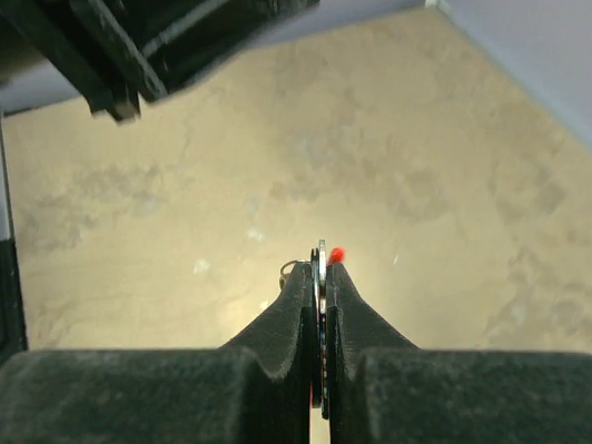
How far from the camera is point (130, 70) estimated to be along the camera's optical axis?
16.9cm

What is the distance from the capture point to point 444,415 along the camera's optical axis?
3.0cm

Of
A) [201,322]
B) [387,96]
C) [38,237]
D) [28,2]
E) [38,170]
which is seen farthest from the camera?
[387,96]

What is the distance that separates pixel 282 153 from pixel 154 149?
168 millimetres

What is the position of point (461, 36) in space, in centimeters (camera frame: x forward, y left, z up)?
(71.7, -27.8, 31.3)

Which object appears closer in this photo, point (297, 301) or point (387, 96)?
point (297, 301)

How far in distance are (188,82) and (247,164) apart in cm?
37.7

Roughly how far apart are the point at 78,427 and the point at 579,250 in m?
0.566

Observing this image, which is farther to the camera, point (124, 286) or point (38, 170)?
point (38, 170)

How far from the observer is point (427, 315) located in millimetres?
446

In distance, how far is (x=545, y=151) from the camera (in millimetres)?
568

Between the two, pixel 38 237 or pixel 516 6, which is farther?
pixel 516 6

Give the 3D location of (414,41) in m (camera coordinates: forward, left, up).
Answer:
(0.710, -0.196, 0.298)

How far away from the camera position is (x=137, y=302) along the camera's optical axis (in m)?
0.465

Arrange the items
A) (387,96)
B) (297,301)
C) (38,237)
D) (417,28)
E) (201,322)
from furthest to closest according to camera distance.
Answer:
1. (417,28)
2. (387,96)
3. (38,237)
4. (201,322)
5. (297,301)

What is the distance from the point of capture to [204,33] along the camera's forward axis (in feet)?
0.597

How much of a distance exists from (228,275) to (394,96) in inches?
14.21

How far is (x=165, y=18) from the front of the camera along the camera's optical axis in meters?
0.172

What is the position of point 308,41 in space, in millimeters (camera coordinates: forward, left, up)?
(711, -21, 293)

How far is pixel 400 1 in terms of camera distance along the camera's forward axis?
79.6cm

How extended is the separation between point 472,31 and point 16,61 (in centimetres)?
73.5

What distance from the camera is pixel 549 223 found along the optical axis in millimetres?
504

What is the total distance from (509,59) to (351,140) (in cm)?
31.6
